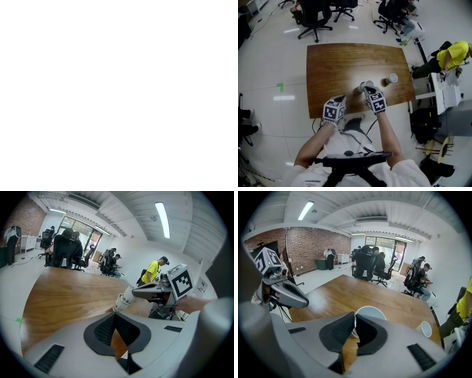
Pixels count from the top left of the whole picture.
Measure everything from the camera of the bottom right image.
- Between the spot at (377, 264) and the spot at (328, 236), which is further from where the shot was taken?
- The spot at (328, 236).
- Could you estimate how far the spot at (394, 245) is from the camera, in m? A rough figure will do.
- 3.2 m.
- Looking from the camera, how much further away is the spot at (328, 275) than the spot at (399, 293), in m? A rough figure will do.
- 1.9 m.
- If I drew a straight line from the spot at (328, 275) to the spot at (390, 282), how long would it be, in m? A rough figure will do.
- 2.7 m.
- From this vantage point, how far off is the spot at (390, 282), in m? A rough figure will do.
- 2.1 m.
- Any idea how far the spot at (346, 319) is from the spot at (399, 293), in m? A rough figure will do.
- 0.5 m.
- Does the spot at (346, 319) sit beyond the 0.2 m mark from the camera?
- Nope.
